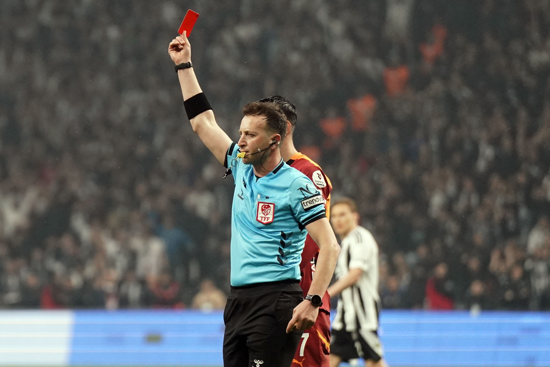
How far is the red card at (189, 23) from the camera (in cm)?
1280.0
